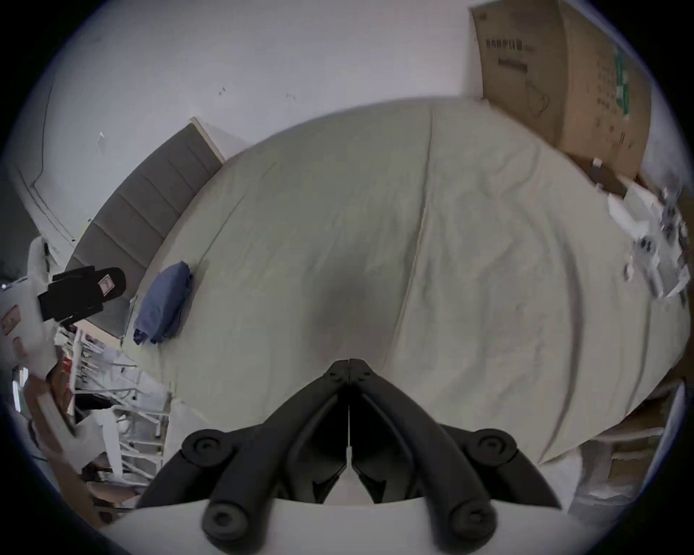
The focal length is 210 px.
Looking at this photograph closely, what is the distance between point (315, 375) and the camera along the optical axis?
0.21m

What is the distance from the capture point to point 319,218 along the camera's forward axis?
350 mm

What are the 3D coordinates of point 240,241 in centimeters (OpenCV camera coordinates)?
(-22.8, -7.9, 39.8)

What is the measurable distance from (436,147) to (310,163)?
0.32m

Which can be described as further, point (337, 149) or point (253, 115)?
point (253, 115)

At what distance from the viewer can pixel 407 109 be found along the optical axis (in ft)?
1.88

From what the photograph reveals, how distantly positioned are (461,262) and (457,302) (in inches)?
2.18

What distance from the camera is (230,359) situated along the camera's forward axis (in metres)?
0.25

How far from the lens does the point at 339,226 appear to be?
32.2cm

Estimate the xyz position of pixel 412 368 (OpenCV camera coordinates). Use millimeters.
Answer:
(67, 92, 189)

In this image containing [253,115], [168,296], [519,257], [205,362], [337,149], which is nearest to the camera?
[519,257]

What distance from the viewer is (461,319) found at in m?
0.20

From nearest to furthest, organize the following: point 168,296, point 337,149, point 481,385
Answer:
point 481,385
point 168,296
point 337,149

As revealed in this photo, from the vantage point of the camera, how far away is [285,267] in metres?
0.31

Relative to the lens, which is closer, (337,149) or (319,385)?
(319,385)

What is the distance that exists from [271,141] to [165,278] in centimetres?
83.0

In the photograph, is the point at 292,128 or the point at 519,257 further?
the point at 292,128

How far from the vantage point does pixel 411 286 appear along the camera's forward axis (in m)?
0.23

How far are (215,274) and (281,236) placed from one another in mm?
166

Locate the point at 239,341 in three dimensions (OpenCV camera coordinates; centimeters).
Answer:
(-15.8, 9.4, 26.7)

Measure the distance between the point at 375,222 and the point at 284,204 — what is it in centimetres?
22.3

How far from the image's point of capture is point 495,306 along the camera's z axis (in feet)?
0.62

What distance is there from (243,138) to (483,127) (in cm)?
118.9
